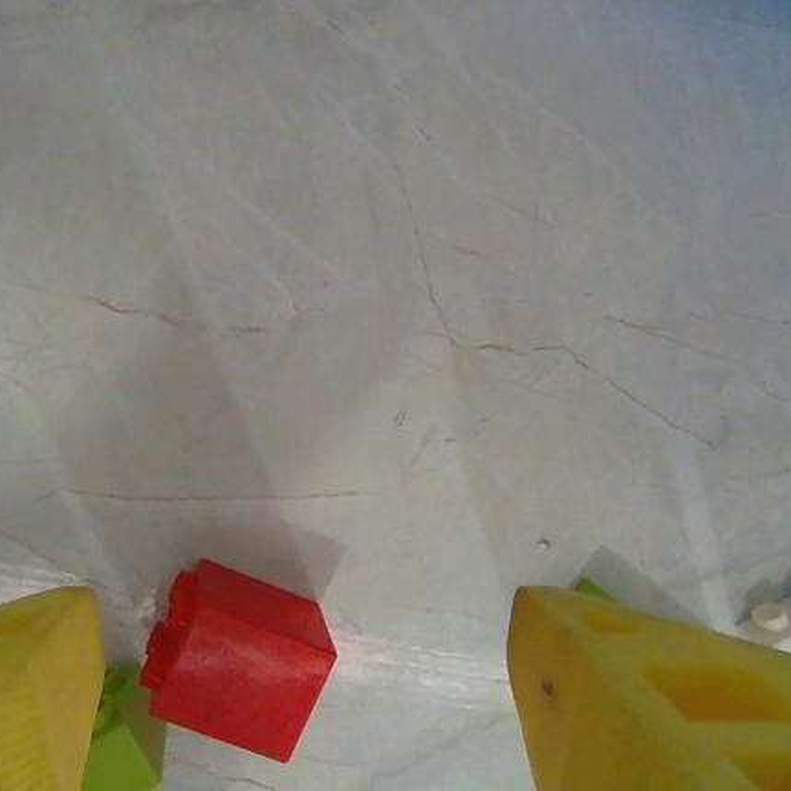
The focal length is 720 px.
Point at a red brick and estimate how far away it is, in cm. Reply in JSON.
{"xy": [238, 658], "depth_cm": 17.9}
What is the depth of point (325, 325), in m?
0.207
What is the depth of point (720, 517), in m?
0.228
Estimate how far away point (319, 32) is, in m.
0.201
